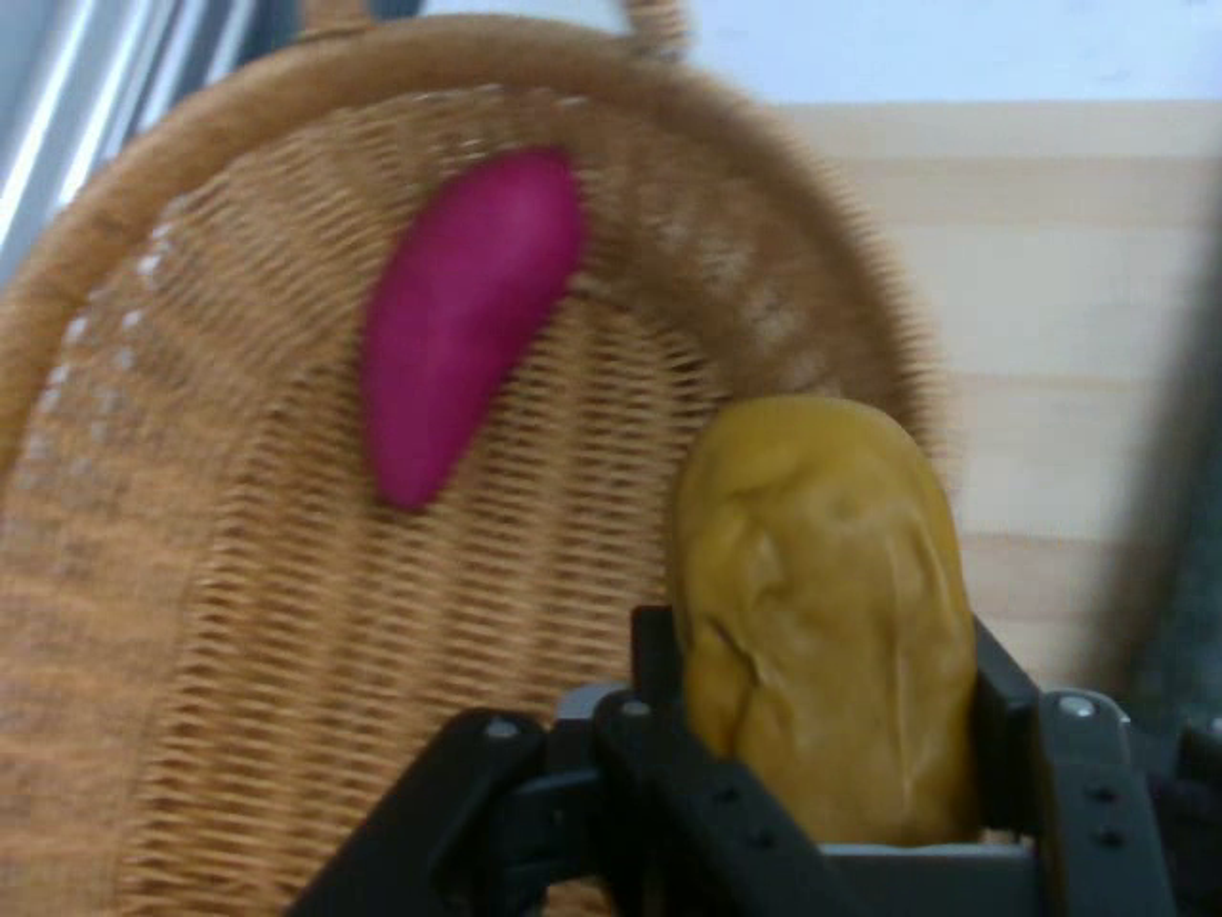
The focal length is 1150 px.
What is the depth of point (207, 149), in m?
0.346
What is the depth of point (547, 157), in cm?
33.9
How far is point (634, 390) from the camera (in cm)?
34.9
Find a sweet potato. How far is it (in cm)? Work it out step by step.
Pixel: (463, 316)
Opposite edges: (367, 448), (557, 149)
Span in pixels = √((557 − 367)² + (448 − 149)²) = 354 px
Real span ≈ 10.4 cm
Distance from the camera = focal length × real span / span in pixels = 1150 × 10.4 / 354 = 33.8 cm
